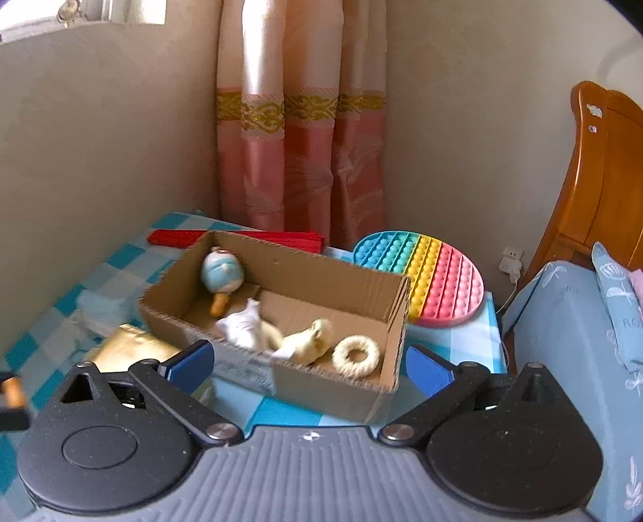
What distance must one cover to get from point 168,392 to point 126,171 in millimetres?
452

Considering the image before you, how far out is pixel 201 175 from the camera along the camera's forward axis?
0.57 meters

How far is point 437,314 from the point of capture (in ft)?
1.10

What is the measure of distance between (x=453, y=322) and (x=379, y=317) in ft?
0.33

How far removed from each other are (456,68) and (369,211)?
59.2cm

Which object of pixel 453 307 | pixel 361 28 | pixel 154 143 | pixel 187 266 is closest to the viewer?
pixel 187 266

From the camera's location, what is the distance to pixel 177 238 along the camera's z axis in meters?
0.43

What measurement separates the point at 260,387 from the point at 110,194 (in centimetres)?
36.8

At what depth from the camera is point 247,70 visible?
0.39m

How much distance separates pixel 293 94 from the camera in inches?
18.78

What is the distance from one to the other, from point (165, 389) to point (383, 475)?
60 mm

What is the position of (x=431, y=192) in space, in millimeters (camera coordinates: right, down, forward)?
(424, -300, 982)

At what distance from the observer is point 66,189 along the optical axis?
11.36 inches

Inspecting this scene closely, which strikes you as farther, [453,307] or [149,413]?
[453,307]

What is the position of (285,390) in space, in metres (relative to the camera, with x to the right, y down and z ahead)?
(-0.022, 0.093, 0.232)

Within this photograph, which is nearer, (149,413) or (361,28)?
(149,413)

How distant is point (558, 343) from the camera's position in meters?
0.56

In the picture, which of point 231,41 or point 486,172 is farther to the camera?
point 486,172

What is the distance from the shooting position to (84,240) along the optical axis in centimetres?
34.4

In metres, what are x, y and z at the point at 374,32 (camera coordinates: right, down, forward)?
(0.167, -0.664, 0.600)

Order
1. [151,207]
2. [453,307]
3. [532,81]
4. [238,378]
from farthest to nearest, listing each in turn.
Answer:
[532,81], [151,207], [453,307], [238,378]

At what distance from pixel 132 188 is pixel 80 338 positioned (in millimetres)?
258

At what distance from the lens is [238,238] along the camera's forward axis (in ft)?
1.08
